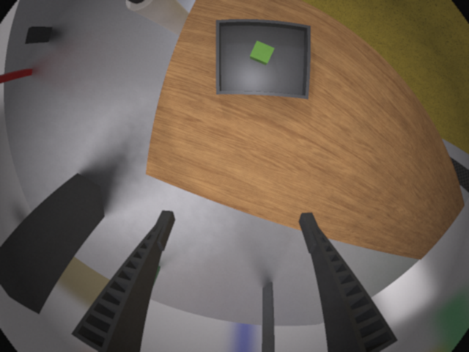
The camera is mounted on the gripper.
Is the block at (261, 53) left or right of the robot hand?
right
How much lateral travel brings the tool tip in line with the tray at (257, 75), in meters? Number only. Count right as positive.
0.037
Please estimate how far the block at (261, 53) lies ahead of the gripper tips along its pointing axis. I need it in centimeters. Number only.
24.3
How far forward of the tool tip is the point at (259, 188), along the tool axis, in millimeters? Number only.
268
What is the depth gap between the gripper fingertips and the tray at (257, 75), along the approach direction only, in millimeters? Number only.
274
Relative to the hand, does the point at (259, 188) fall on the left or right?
right
